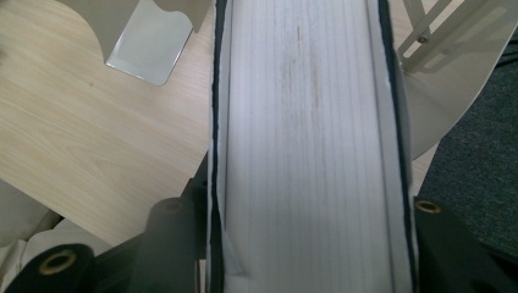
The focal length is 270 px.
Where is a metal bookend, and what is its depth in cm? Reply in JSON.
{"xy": [143, 31], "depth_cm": 33.2}
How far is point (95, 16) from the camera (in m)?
0.294
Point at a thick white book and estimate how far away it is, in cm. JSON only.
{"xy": [312, 233], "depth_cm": 6.4}
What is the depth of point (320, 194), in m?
0.065
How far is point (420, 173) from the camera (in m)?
0.270
